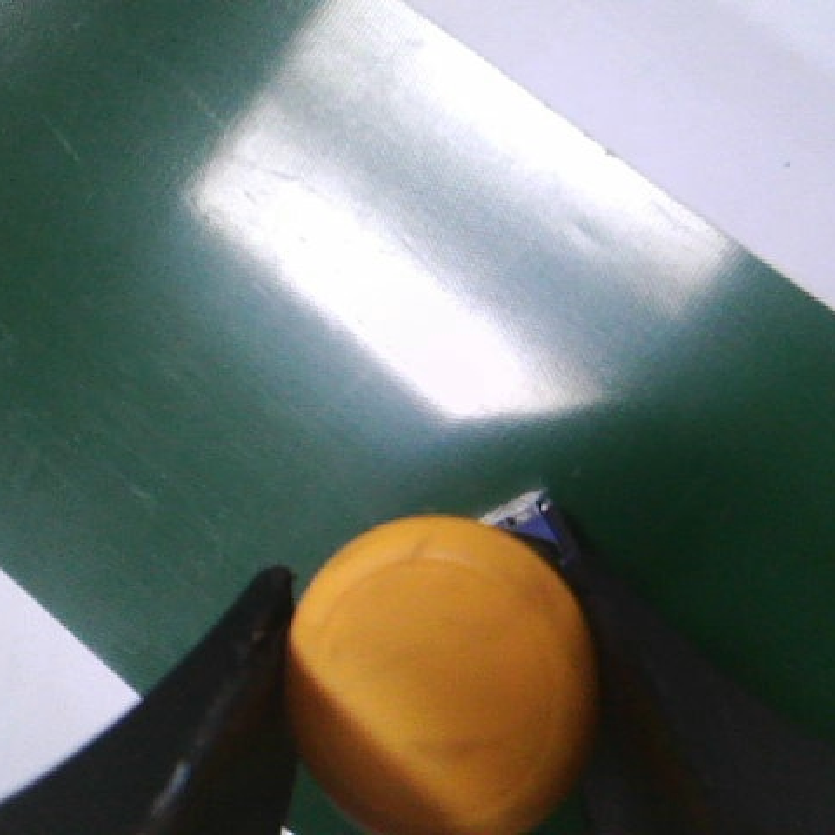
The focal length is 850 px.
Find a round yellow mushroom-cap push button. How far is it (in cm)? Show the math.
Pixel: (440, 688)
Opposite edges: (287, 675), (595, 675)
Span in the image = 595 - 287 = 308 px
Physical span ≈ 3.3 cm
Distance from the camera = focal length * physical span / span in the image = 850 * 3.3 / 308 = 9.1 cm
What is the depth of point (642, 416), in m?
0.171
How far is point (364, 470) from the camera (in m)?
0.178
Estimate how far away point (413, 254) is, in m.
0.179
